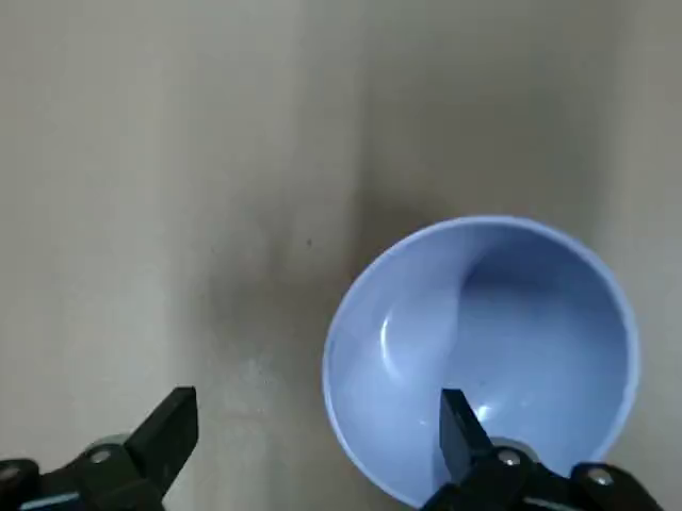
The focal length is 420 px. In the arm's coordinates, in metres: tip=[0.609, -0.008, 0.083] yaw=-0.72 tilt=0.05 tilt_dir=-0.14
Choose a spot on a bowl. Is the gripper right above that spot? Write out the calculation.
Bowl: at (493, 308)
Spot straight below the gripper: (323, 365)
Error right in the picture ≈ 0.087 m
Error up in the picture ≈ 0.021 m
Picture right, in the arm's axes = (cos(yaw), sin(yaw)) = (cos(-0.72), sin(-0.72)) = (0.752, -0.659)
Picture up, in the arm's axes = (-sin(yaw), cos(yaw)) = (0.659, 0.752)
Move = error right * picture right + error up * picture up = 0.087 * (0.752, -0.659) + 0.021 * (0.659, 0.752) = (0.079, -0.042) m
Goal = tip + move = (0.609, -0.008) + (0.079, -0.042) = (0.688, -0.050) m
Length of the move = sqrt(0.079^2 + (-0.042)^2) = 0.089 m
Lined up (within 0.02 m)? 0.089 >= 0.02, so no
